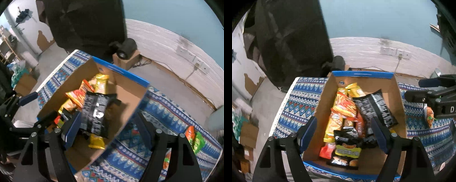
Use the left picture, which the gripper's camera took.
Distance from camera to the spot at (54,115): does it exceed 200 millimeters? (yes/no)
no
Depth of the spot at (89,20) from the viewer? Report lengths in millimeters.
Close to 421 millimeters.
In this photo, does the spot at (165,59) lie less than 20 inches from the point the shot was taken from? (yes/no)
no
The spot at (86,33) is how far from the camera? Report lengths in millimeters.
Approximately 474 millimeters.
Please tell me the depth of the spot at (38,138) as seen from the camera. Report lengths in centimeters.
Its depth is about 5.5 centimeters.
